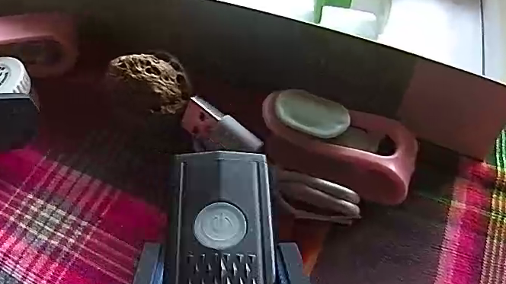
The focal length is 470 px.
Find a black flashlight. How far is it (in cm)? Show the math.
Location: (220, 278)
Opposite edges: (162, 275), (276, 279)
Size in the image = sqrt((276 - 162)**2 + (279 - 275)**2) = 114 px
True size ~ 2.6 cm
Depth = focal length * true size / size in the image = 470 * 2.6 / 114 = 10.7 cm
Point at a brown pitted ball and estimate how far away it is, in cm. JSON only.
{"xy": [150, 81], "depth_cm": 14.4}
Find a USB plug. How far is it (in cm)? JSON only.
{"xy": [211, 118], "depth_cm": 14.1}
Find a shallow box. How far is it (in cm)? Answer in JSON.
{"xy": [447, 87], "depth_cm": 13.2}
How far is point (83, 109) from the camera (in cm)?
17.0
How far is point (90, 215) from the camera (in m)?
0.142
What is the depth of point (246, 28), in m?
0.150
